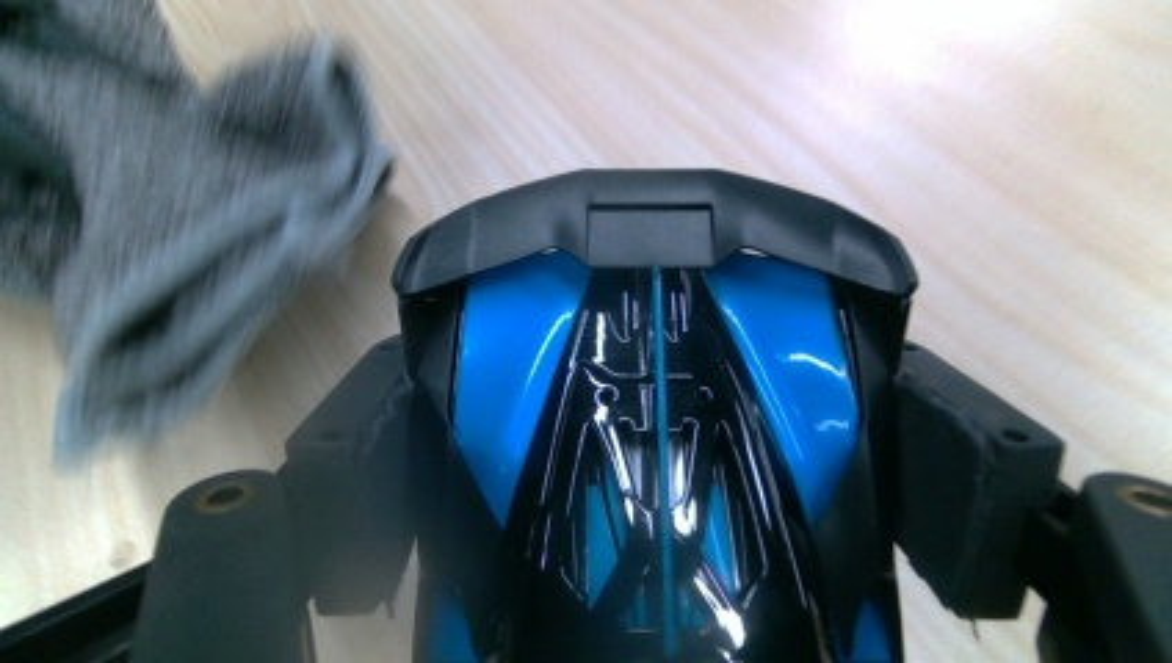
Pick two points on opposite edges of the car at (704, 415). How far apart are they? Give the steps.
True size ≈ 5.9 cm
Opposite edges: (421, 415), (888, 415)
Size in pixels = 888 - 421 = 467 px
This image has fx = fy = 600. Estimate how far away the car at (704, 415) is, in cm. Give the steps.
Depth = focal length · true size / size in pixels = 600 · 5.9 / 467 = 7.6 cm
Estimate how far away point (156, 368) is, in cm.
13.6
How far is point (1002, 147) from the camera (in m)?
0.185
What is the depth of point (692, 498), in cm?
7.2
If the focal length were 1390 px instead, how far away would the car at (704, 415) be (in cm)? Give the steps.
Depth = focal length · true size / size in pixels = 1390 · 5.9 / 467 = 17.6 cm
